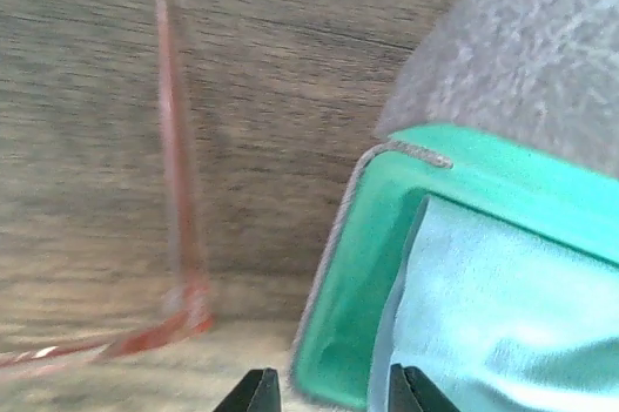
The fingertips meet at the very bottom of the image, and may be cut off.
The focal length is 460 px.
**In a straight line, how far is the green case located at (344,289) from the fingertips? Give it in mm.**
29 mm

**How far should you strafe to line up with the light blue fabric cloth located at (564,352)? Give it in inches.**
2.4 in right

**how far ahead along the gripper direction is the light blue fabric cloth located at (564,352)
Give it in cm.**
2.5 cm

